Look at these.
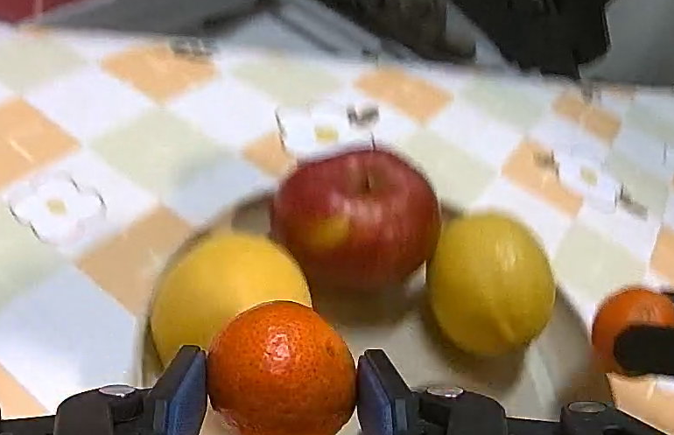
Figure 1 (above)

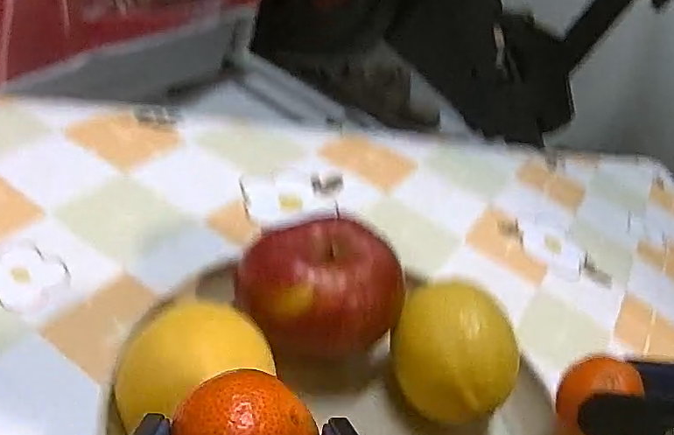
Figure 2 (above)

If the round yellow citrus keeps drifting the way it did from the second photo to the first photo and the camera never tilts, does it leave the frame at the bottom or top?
top
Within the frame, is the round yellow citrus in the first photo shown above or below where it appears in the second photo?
above
